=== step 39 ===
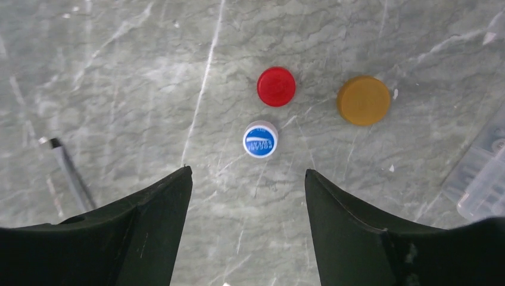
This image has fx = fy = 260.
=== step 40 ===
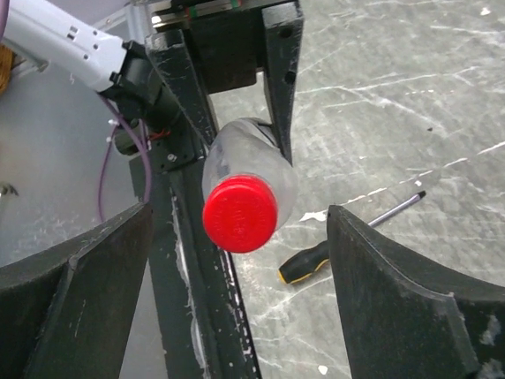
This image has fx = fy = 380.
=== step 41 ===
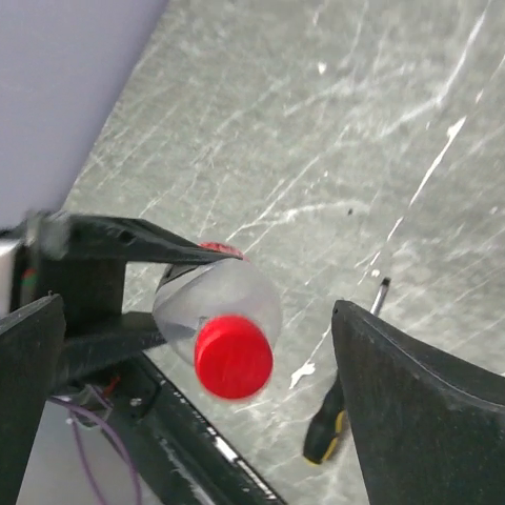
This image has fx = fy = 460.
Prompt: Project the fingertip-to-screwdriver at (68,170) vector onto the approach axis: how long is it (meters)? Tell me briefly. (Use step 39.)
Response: Something like 0.062 metres.

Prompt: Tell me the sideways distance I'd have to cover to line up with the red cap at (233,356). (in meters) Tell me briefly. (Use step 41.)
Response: Best guess: 0.013 metres right.

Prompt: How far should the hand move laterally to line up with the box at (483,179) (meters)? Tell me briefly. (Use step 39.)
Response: For the box at (483,179): 0.178 metres right.

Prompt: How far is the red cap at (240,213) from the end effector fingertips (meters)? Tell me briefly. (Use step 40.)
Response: 0.010 metres, roughly.

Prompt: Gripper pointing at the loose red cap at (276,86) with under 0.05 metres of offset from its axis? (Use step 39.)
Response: yes

